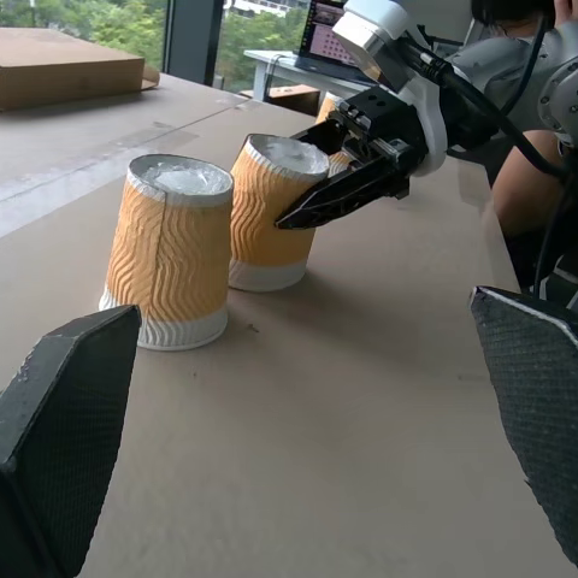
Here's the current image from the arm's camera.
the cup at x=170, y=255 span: 4 inches
